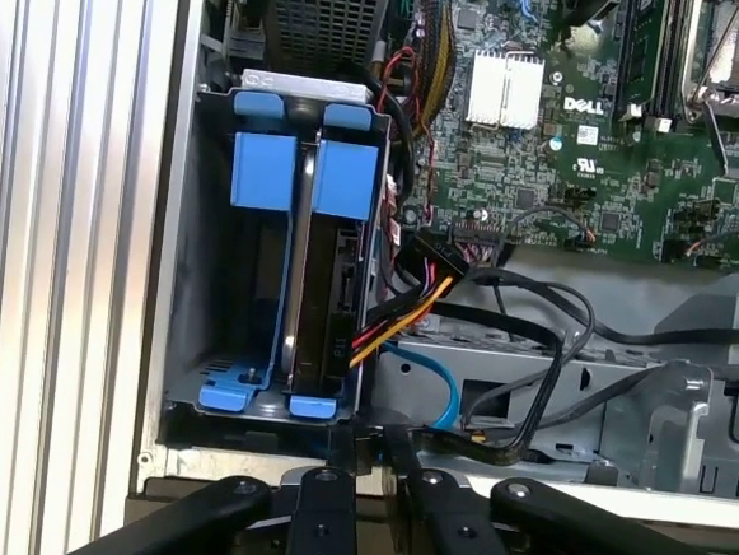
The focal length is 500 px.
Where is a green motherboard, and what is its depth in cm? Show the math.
Position in the image: (646, 189)
Edge pixels: (568, 248), (601, 22)
Size in pixels = √((601 - 568)² + (248 - 22)²) = 228 px
Physical size ≈ 14.6 cm
Depth = focal length × physical size / size in pixels = 500 × 14.6 / 228 = 32.0 cm
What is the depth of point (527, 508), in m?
0.102
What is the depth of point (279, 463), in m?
0.168
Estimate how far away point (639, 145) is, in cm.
32.2
